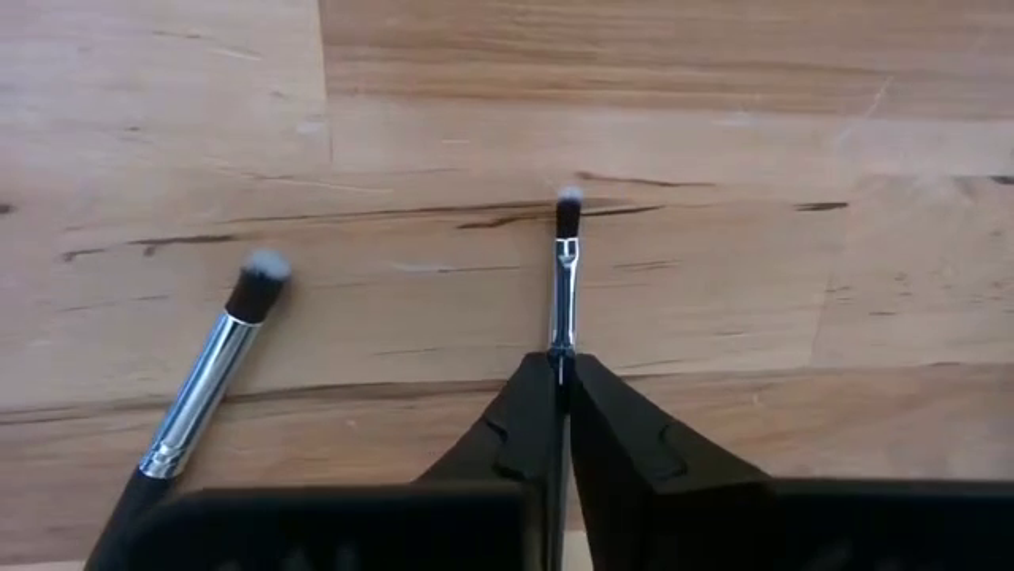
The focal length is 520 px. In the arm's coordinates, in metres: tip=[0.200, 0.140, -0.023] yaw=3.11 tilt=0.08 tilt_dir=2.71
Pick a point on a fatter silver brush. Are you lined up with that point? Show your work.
Fatter silver brush: pixel (214, 368)
Spot straight below the gripper: (565, 372)
Offset right in the image ≈ -0.067 m
Offset up in the image ≈ 0.008 m
Image right, in the arm's axes = (cos(yaw), sin(yaw)) = (cos(3.11), sin(3.11)) = (-1.000, 0.032)
Image up, in the arm's axes = (-sin(yaw), cos(yaw)) = (-0.032, -1.000)
Move = offset right × image right + offset up × image up = -0.067 × (-1.000, 0.032) + 0.008 × (-0.032, -1.000) = (0.067, -0.010) m
New position = tip + move = (0.200, 0.140) + (0.067, -0.010) = (0.267, 0.130) m
Distance to move = √(0.067² + (-0.010)²) = 0.068 m
Lined up (within 0.02 m)? 0.068 ≥ 0.02, so no
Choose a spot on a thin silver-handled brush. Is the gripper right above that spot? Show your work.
Thin silver-handled brush: pixel (563, 275)
Spot straight below the gripper: (565, 372)
Offset right in the image ≈ -0.001 m
Offset up in the image ≈ 0.022 m
Image right, in the arm's axes = (cos(yaw), sin(yaw)) = (cos(3.11), sin(3.11)) = (-1.000, 0.032)
Image up, in the arm's axes = (-sin(yaw), cos(yaw)) = (-0.032, -1.000)
Move = offset right × image right + offset up × image up = -0.001 × (-1.000, 0.032) + 0.022 × (-0.032, -1.000) = (0.000, -0.022) m
New position = tip + move = (0.200, 0.140) + (0.000, -0.022) = (0.200, 0.118) m
Distance to move = √(0.000² + (-0.022)²) = 0.022 m
Lined up (within 0.02 m)? 0.022 ≥ 0.02, so no
